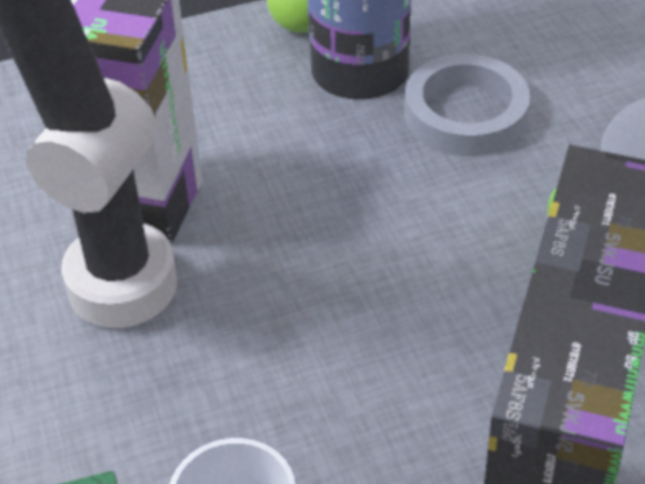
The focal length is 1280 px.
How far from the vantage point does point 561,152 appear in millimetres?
1051

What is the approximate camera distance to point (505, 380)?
557 millimetres

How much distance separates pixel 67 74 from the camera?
79.3 cm

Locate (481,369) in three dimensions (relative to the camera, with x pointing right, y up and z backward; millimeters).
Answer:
(112, -89, -903)

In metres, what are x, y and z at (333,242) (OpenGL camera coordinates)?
(0.008, 0.000, -0.990)

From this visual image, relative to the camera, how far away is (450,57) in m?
1.101

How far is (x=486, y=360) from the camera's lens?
90.8cm

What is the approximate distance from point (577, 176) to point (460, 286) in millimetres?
323

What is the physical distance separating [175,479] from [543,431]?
275mm

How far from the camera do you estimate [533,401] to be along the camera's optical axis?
54.9 cm

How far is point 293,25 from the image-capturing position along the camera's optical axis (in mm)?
1142

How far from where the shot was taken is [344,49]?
3.493 feet
